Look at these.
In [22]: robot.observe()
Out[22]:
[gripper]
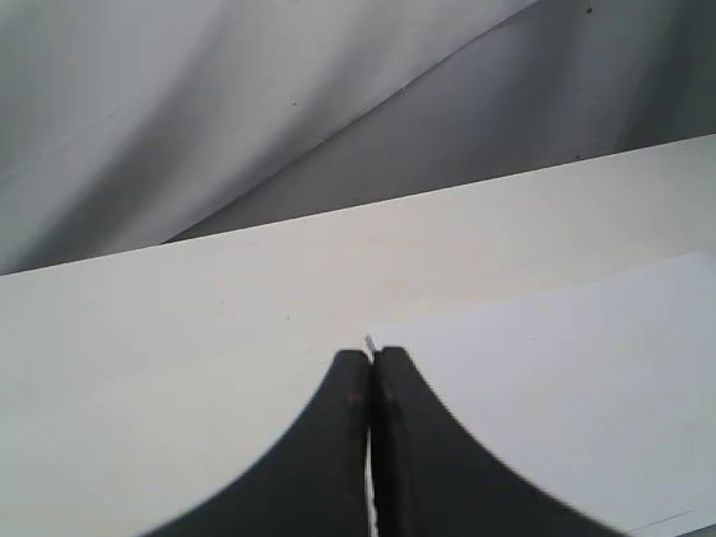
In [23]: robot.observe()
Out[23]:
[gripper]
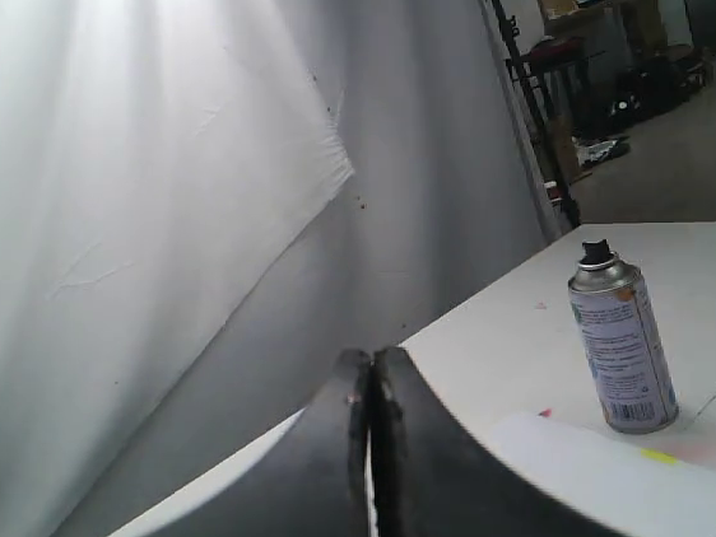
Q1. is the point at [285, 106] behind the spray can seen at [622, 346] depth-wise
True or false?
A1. True

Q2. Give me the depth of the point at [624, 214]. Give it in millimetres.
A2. The depth of the point at [624, 214] is 3244 millimetres.

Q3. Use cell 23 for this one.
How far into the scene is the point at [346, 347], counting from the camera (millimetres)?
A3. The point at [346, 347] has a depth from the camera of 1129 millimetres.

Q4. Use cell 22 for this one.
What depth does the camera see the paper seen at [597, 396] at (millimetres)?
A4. The z-distance from the camera to the paper seen at [597, 396] is 405 millimetres.

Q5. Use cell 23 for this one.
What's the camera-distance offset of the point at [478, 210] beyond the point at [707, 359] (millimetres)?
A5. The distance from the camera to the point at [478, 210] exceeds that to the point at [707, 359] by 700 millimetres.

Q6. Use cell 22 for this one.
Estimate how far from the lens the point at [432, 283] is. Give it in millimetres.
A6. From the lens, the point at [432, 283] is about 555 millimetres away.

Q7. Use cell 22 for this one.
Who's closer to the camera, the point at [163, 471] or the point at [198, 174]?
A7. Between the point at [163, 471] and the point at [198, 174], the one more in the foreground is the point at [163, 471].

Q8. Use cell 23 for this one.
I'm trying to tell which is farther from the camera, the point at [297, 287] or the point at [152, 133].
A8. Of the point at [297, 287] and the point at [152, 133], the more distant from the viewpoint is the point at [297, 287].

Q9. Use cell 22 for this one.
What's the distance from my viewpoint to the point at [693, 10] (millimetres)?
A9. The range from the camera to the point at [693, 10] is 1051 millimetres.

